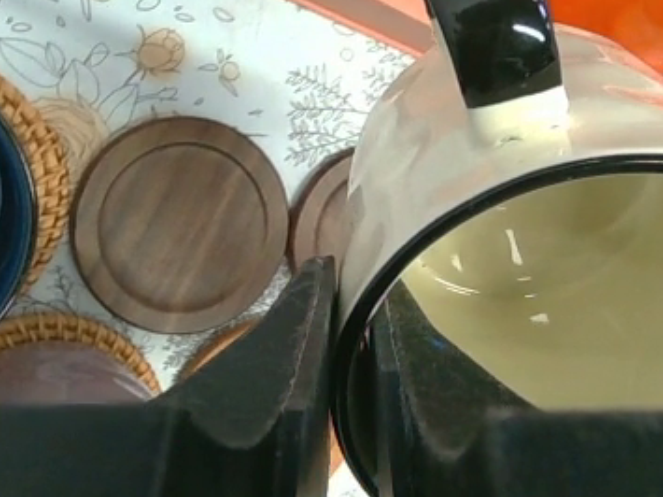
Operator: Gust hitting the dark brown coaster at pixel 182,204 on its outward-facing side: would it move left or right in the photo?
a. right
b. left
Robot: a
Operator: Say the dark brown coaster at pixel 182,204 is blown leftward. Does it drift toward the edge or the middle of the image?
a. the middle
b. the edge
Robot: b
